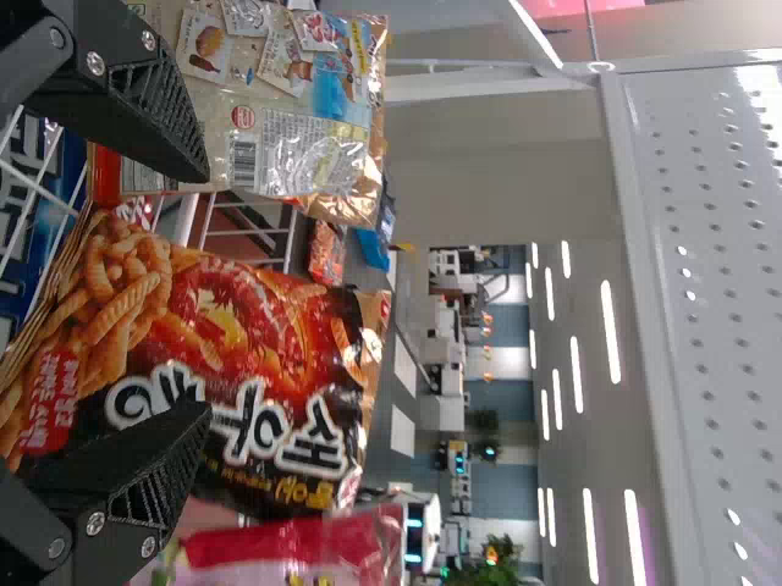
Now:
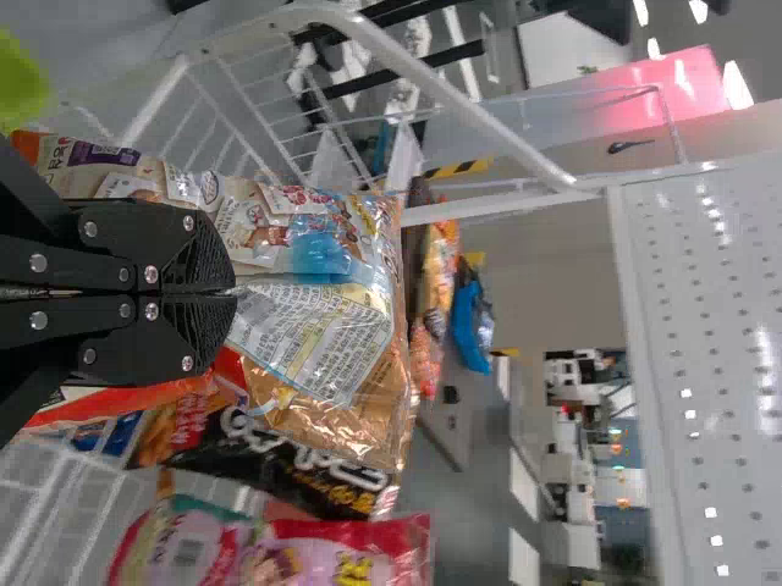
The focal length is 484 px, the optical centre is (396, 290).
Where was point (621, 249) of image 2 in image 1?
[621, 159]
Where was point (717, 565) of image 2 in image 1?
[734, 544]
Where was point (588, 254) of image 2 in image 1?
[493, 149]
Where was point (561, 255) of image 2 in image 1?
[466, 149]
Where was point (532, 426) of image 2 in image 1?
[415, 314]
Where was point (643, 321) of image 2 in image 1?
[649, 253]
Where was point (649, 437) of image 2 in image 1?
[658, 396]
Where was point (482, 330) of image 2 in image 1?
[384, 225]
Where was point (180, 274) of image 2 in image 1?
moved
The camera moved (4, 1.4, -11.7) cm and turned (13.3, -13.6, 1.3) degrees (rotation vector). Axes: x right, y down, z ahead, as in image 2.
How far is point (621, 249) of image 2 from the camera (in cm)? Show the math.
Same point in image 1: (621, 159)
Lens distortion: small
With the camera's turn undone = (621, 159) rotated by (-13.3, 13.6, -1.3) degrees = (766, 257)
Parallax in x = 766 - 621 = 145 px
Pixels from centre = 766 - 396 = 370 px
Depth = (focal length * move right - pixels from centre * move ahead) / parallax = (484 * 4 - 370 * (-11.7)) / 145 = (1936 - (-4329)) / 145 = 6265 / 145 = 43.2 cm
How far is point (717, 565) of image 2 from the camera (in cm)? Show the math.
Same point in image 1: (734, 544)
Lens distortion: small
With the camera's turn undone = (734, 544) rotated by (-13.3, 13.6, -1.3) degrees = (1061, 802)
Parallax in x = 1061 - 717 = 344 px
Pixels from centre = 1061 - 396 = 665 px
Depth = (focal length * move right - pixels from centre * move ahead) / parallax = (484 * 4 - 665 * (-11.7)) / 344 = (1936 - (-7780.5)) / 344 = 9716.5 / 344 = 28.2 cm
